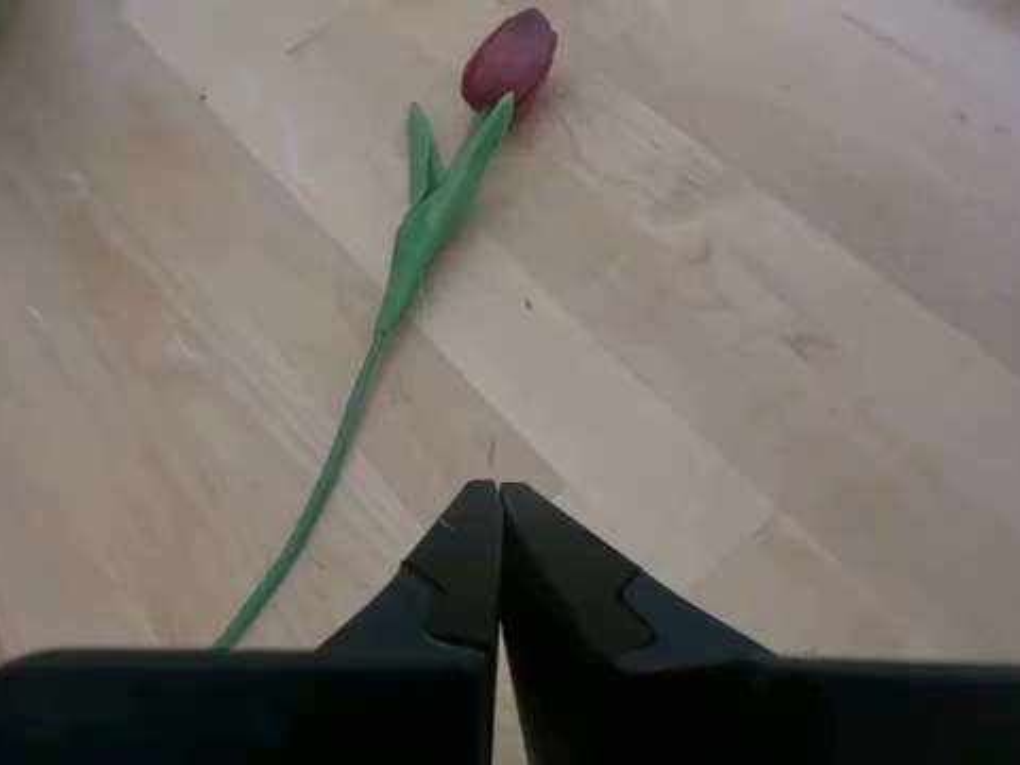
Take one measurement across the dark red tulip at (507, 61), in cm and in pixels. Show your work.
True size ≈ 3.0 cm
Opposite edges: (483, 43), (541, 86)
Size in the image = √((541 − 483)² + (86 − 43)²) = 72 px
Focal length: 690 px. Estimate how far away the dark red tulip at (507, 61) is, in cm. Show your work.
Distance = focal length × true size / size in the image = 690 × 3.0 / 72 = 28.8 cm
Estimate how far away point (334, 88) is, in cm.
32.1
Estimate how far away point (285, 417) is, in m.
0.259
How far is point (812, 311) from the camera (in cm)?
24.8
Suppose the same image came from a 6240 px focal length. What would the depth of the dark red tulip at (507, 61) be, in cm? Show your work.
Distance = focal length × true size / size in the image = 6240 × 3.0 / 72 = 260.0 cm
